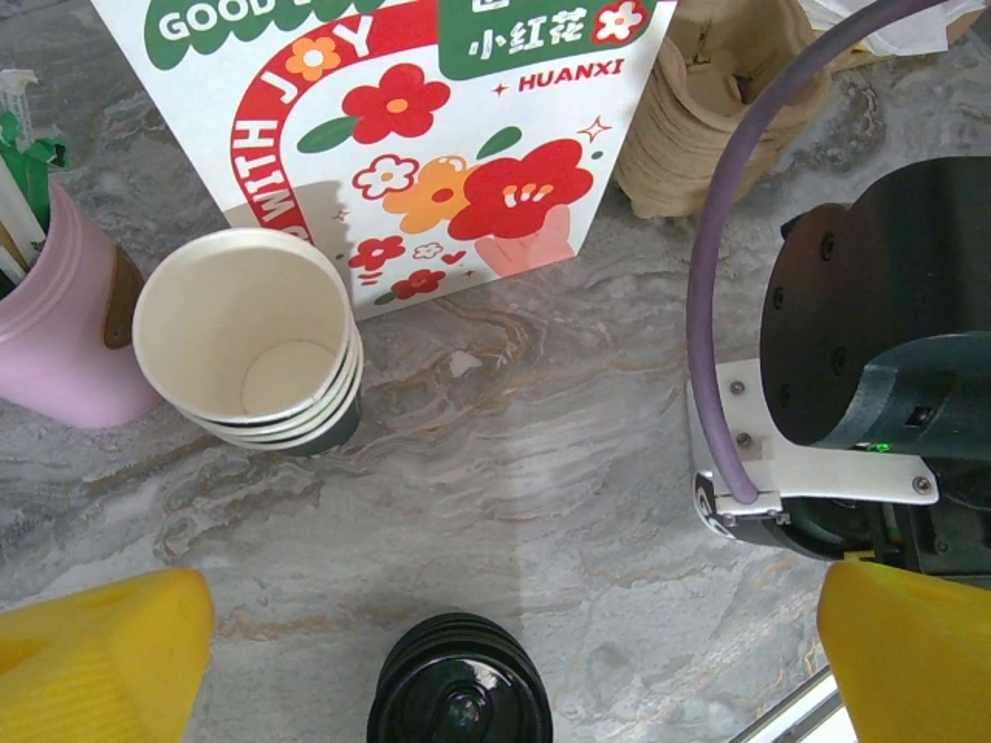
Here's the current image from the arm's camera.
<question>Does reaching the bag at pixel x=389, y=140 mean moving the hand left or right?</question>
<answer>Pretty sure it's left.</answer>
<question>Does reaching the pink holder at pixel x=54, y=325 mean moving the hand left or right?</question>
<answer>Pretty sure it's left.</answer>
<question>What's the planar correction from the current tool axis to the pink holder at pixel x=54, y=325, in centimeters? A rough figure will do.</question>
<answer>Move the gripper 21 cm to the left and 3 cm down.</answer>
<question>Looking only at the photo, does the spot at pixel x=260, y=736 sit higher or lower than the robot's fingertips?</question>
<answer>The spot at pixel x=260, y=736 is lower in the photo.</answer>
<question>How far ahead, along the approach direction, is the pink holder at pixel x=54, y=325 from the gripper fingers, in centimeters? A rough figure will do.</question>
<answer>Close to 19 cm.</answer>
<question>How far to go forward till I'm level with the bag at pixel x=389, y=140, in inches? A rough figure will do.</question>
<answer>About 9 in along the axis.</answer>
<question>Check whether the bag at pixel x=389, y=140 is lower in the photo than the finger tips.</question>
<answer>No.</answer>
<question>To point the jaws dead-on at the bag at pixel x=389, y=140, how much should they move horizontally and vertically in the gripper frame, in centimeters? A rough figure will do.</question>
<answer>The alignment correction needed for the bag at pixel x=389, y=140 in the tool frame is 6 cm to the left and 5 cm up.</answer>
